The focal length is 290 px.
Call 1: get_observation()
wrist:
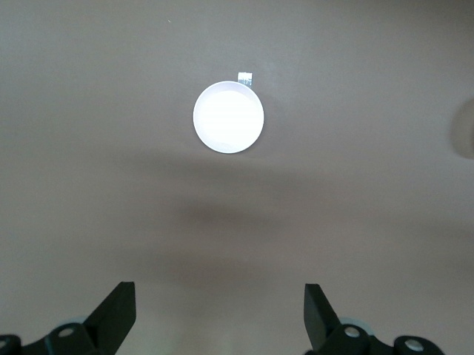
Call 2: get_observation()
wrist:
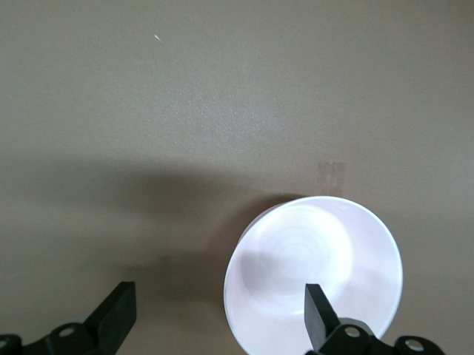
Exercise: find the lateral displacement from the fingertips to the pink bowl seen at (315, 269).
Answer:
70 millimeters right
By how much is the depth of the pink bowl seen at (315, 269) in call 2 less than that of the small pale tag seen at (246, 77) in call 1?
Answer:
286 millimeters
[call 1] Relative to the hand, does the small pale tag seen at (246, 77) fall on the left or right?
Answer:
Right
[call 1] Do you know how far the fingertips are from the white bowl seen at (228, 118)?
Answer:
396 millimeters
